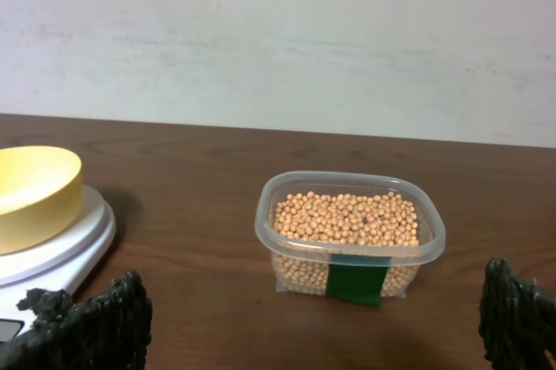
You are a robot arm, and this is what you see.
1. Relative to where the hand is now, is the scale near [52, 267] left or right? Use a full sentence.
Relative to the gripper, the scale is on the left.
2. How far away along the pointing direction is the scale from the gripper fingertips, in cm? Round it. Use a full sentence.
To be level with the scale, the gripper must still advance 15 cm.
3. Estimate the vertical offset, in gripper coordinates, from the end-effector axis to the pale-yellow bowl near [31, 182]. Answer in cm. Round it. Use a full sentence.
In the end effector's frame, the vertical correction needed to align with the pale-yellow bowl near [31, 182] is 6 cm down.
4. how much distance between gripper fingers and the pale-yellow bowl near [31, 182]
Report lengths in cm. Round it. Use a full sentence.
The Euclidean distance from the gripper fingertips to the pale-yellow bowl is 36 cm.
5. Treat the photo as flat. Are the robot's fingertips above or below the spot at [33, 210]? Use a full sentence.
The robot's fingertips appear below the spot at [33, 210] in the photo.
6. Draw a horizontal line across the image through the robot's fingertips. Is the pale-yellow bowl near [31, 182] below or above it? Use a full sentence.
In the image, the pale-yellow bowl near [31, 182] is above the robot's fingertips.
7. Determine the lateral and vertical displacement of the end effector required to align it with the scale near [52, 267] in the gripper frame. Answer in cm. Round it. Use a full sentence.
Aligning the claw with the scale near [52, 267] in the tool frame takes 21 cm left and 11 cm down.
